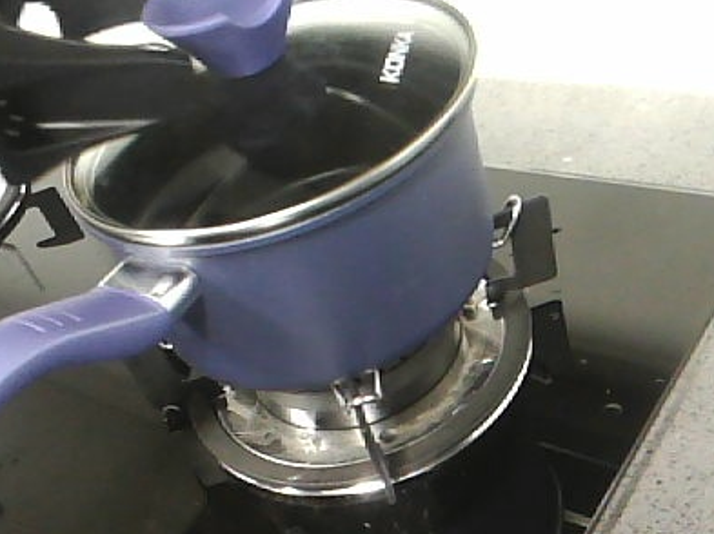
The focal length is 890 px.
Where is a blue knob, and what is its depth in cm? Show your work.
Pixel: (231, 22)
Edges: (153, 29), (286, 29)
Size in the image = 286 − 153 = 133 px
Physical size ≈ 4.7 cm
Depth = focal length × physical size ÷ size in the image = 890 × 4.7 ÷ 133 = 31.5 cm
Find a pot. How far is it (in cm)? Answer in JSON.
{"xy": [324, 213], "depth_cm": 29.1}
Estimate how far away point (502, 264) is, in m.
0.437
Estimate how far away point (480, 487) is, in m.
0.386
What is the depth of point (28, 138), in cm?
28.1
